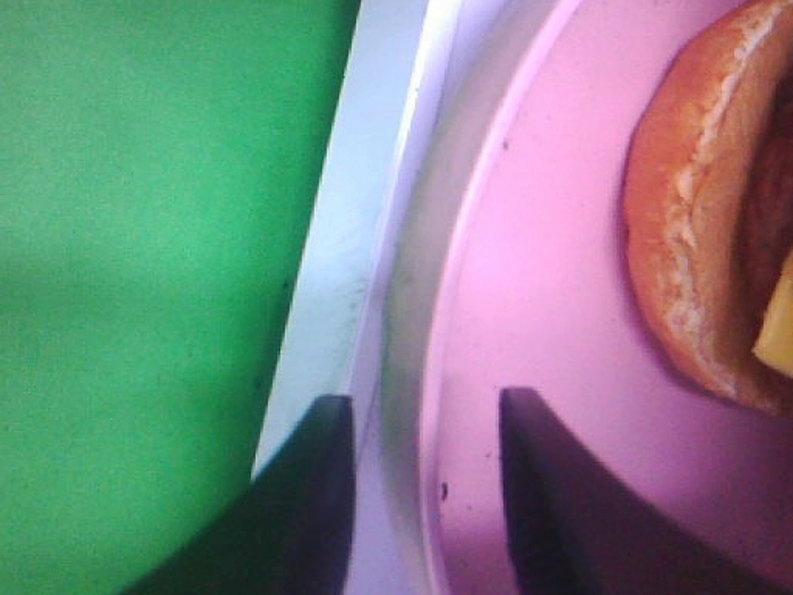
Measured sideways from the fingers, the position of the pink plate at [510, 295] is 0.016 m to the right.
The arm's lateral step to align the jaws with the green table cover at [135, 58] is 0.063 m to the left.
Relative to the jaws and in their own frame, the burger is 0.073 m to the right, 0.028 m up and 0.067 m forward.
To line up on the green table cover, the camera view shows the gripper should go up.
